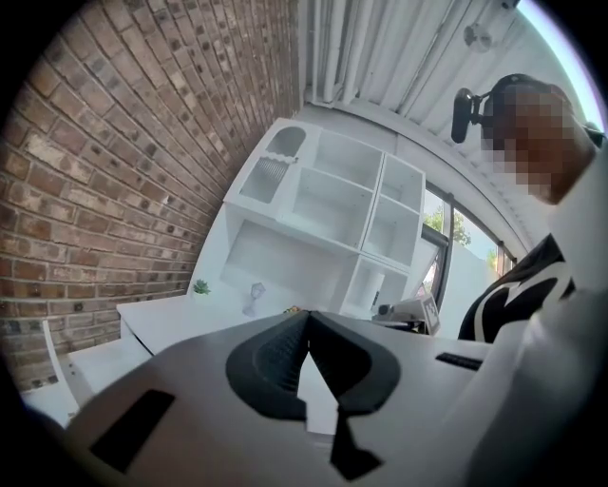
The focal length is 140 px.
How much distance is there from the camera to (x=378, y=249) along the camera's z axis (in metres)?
0.853

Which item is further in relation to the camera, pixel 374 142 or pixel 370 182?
pixel 374 142

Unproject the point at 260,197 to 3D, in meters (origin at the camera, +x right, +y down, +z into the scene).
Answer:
(-0.217, -0.218, 0.656)

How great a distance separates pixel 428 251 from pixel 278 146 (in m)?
1.656

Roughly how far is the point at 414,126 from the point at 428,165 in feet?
1.466

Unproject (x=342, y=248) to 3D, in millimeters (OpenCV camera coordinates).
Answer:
(167, 28, 646)

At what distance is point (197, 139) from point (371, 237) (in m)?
1.055

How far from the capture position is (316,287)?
873mm

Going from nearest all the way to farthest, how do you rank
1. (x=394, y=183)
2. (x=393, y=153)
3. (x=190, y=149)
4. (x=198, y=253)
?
(x=190, y=149) < (x=198, y=253) < (x=394, y=183) < (x=393, y=153)

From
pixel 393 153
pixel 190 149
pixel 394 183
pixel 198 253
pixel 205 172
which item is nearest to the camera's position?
pixel 190 149

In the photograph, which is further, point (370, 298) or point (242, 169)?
point (370, 298)

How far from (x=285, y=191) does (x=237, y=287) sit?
658 mm

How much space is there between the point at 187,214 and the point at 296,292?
0.744 m

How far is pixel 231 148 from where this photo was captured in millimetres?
672

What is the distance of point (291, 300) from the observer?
2.793 feet

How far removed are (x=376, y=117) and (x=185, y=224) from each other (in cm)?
181.8

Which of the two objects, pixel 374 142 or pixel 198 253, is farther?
pixel 374 142

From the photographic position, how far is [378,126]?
1.185 metres

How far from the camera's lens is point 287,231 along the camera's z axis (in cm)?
74.6

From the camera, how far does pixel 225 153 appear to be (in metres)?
0.651

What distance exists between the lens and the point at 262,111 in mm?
735

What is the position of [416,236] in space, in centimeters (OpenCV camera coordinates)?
(55.9, -3.2, 62.2)

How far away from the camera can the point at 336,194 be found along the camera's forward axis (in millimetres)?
796
